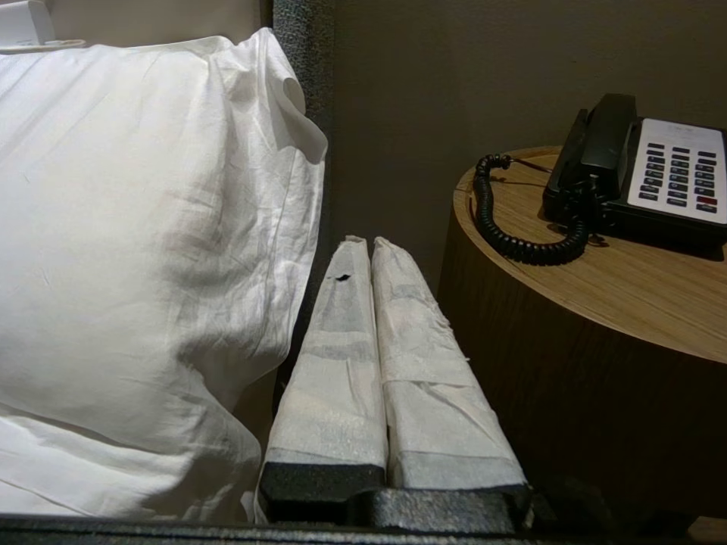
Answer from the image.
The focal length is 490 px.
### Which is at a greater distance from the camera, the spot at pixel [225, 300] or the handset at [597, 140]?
the handset at [597, 140]

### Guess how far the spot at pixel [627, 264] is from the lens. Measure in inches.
roughly 17.9 in

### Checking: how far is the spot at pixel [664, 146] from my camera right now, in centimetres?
roughly 54.9 cm

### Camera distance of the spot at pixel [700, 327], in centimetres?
roughly 38.5 cm

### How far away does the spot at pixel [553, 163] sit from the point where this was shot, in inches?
roughly 24.9 in

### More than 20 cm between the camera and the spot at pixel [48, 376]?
yes

